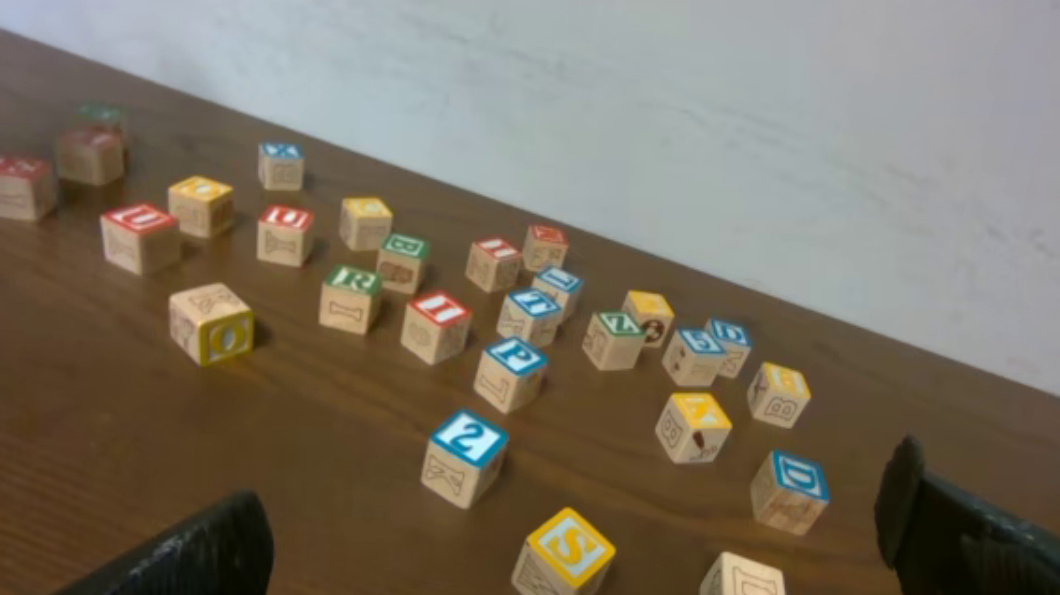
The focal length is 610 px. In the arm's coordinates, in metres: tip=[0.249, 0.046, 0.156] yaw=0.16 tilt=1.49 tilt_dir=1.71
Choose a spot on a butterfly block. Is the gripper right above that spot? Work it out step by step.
Butterfly block: at (514, 365)
Spot straight below the gripper: below the image
Gap right in the image ≈ 0.002 m
Gap up in the image ≈ 0.224 m
Image right, in the arm's axes = (cos(yaw), sin(yaw)) = (cos(0.16), sin(0.16)) = (0.987, 0.159)
Image up, in the arm's axes = (-sin(yaw), cos(yaw)) = (-0.159, 0.987)
Move = gap right * image right + gap up * image up = 0.002 * (0.987, 0.159) + 0.224 * (-0.159, 0.987) = (-0.034, 0.221) m
Goal = tip + move = (0.249, 0.046) + (-0.034, 0.221) = (0.215, 0.267) m
Distance to move = sqrt((-0.034)^2 + 0.221^2) = 0.224 m
Lined up (within 0.02 m)? 0.224 >= 0.02, so no
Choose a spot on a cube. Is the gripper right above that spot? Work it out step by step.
Cube: at (208, 313)
Spot straight below the gripper: below the image
Gap right in the image ≈ -0.161 m
Gap up in the image ≈ 0.208 m
Image right, in the arm's axes = (cos(yaw), sin(yaw)) = (cos(0.16), sin(0.16)) = (0.987, 0.159)
Image up, in the arm's axes = (-sin(yaw), cos(yaw)) = (-0.159, 0.987)
Move = gap right * image right + gap up * image up = -0.161 * (0.987, 0.159) + 0.208 * (-0.159, 0.987) = (-0.192, 0.180) m
Goal = tip + move = (0.249, 0.046) + (-0.192, 0.180) = (0.057, 0.226) m
Distance to move = sqrt((-0.192)^2 + 0.180^2) = 0.263 m
Lined up (within 0.02 m)? 0.263 >= 0.02, so no
